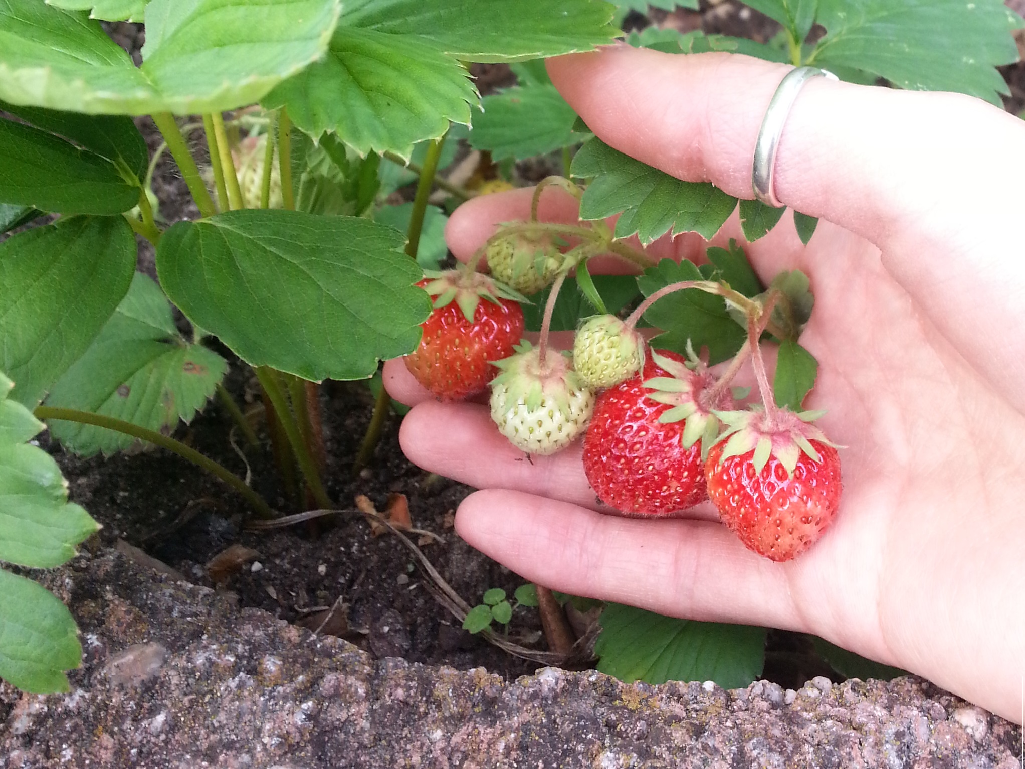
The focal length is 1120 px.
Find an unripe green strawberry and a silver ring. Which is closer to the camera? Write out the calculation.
Unripe green strawberry: pixel (539, 401), depth ≈ 18.2 cm
Silver ring: pixel (777, 131), depth ≈ 16.1 cm
Comparison: 16.1 < 18.2
Answer: silver ring
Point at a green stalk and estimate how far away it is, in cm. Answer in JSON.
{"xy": [411, 250], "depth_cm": 20.8}
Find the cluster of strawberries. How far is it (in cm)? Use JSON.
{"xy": [627, 405], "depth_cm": 18.0}
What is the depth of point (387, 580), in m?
0.211
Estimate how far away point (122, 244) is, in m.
0.160
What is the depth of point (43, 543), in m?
0.139
